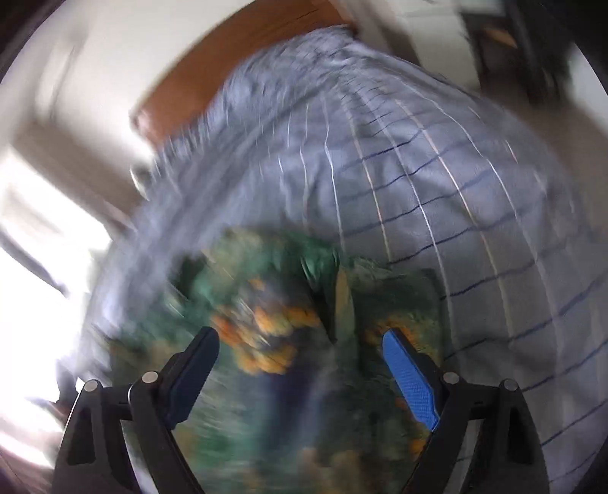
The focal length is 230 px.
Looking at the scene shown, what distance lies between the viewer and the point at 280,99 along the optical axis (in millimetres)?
707

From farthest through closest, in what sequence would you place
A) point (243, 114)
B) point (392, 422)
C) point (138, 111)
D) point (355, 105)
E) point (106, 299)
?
point (138, 111)
point (243, 114)
point (106, 299)
point (355, 105)
point (392, 422)

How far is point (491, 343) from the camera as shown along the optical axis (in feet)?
0.391

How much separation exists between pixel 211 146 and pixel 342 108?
687mm

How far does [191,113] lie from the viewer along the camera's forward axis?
1.317 m

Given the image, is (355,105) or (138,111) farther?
(138,111)

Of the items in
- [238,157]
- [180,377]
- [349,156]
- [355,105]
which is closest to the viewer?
[180,377]

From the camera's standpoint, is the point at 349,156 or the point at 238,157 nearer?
the point at 349,156

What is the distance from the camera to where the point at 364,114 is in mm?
352

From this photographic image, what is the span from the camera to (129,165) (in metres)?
1.778

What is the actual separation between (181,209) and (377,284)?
25.07 inches

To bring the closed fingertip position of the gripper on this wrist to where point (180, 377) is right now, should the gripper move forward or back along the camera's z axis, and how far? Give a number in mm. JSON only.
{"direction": "back", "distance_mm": 62}

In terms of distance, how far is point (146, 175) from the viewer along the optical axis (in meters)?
1.750

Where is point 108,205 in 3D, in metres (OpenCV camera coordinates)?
(-1.873, -0.571, 1.686)

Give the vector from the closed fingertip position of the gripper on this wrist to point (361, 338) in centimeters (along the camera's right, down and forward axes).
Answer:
(4.5, 1.9, 3.3)

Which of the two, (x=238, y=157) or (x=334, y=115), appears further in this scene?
(x=238, y=157)

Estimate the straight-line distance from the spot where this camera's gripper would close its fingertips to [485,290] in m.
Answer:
0.146

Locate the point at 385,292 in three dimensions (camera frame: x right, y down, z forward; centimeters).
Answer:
(6.8, 2.3, 17.2)

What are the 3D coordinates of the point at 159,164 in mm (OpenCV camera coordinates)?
(-930, -655, 1258)

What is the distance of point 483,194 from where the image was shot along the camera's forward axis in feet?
0.538

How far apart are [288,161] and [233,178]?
0.174m

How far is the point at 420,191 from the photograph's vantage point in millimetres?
206

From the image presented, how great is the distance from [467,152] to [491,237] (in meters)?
0.104

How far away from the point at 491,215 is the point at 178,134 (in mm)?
1734

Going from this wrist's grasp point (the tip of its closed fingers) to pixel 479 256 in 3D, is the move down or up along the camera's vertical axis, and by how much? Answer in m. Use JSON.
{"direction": "up", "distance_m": 0.042}

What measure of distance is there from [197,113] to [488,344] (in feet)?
6.128

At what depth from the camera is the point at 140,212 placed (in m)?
1.108
